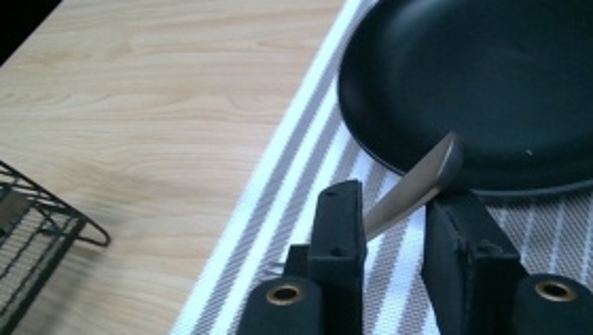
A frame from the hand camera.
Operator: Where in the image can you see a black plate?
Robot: [562, 49]
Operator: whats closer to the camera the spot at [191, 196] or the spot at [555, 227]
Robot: spot at [555, 227]
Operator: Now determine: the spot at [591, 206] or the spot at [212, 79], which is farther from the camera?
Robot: spot at [212, 79]
